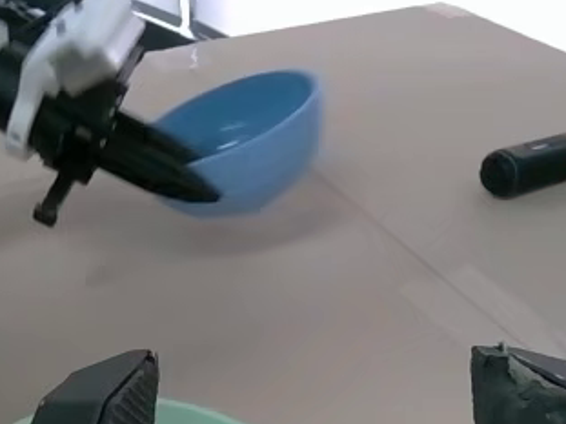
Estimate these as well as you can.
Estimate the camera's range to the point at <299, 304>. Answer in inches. 16.7 in.
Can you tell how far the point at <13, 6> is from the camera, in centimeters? 41.6 cm.
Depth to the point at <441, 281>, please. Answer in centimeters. 45.1 cm.
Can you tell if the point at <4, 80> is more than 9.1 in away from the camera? Yes.
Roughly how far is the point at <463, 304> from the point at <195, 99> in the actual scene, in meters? 0.245 m.
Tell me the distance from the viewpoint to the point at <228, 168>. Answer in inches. 17.1 in.
